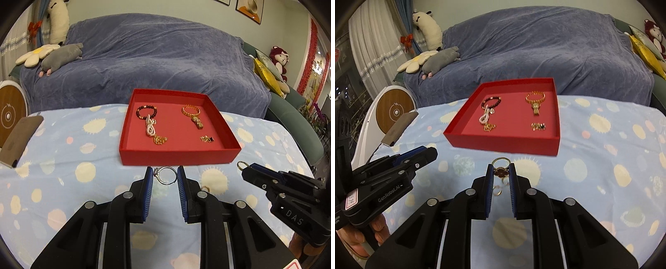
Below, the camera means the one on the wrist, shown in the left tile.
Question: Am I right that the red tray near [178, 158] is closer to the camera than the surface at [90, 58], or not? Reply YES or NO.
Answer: YES

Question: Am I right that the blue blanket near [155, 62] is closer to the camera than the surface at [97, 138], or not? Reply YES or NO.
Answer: NO

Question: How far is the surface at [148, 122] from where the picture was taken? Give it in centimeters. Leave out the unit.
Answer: 31.2

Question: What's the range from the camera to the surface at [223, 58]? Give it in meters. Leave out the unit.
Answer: 0.998

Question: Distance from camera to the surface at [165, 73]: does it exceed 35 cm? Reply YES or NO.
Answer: YES

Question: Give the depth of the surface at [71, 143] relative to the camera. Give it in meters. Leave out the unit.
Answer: 0.240

